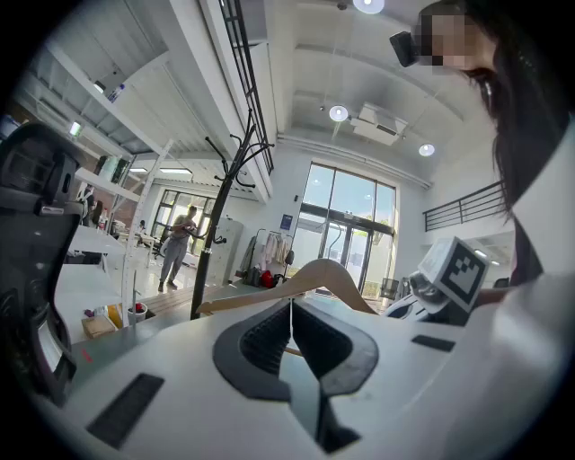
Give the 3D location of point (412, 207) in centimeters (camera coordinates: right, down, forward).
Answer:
(467.8, -89.1, 405.9)

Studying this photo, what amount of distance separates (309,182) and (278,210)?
4.906 ft

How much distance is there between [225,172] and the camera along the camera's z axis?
63.0 centimetres

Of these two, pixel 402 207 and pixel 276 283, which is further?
pixel 402 207

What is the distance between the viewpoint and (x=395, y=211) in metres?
4.287

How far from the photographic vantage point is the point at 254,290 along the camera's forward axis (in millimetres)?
2963

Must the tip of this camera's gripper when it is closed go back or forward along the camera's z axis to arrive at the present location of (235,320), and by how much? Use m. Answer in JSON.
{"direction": "back", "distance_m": 0.040}

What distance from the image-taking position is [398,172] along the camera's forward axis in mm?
4024

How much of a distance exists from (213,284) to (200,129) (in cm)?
330.6

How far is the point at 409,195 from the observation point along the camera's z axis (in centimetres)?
414.1

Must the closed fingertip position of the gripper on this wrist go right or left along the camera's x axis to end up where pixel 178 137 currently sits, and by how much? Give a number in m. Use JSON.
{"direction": "left", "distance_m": 2.300}

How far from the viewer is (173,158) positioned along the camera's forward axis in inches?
97.37

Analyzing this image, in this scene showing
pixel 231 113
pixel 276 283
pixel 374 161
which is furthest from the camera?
pixel 374 161

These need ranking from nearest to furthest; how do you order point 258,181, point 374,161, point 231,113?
point 231,113 → point 258,181 → point 374,161

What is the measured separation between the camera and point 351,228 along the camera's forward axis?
14.072ft

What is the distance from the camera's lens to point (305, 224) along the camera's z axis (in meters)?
4.289

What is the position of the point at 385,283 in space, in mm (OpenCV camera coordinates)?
(3109, 1708, 3672)

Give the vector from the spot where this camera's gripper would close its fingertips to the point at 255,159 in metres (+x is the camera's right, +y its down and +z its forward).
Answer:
(-0.684, -1.487, 2.398)

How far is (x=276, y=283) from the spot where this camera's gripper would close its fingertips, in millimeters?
3690

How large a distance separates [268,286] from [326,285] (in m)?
3.567

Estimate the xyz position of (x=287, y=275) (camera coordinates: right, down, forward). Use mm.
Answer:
(-65, 1354, 3969)

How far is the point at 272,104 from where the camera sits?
3057mm

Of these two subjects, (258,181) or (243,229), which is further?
(243,229)

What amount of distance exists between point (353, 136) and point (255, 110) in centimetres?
366.0

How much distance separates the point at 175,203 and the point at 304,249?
523.1 cm

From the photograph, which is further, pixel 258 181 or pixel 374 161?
pixel 374 161

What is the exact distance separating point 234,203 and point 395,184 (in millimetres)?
5950
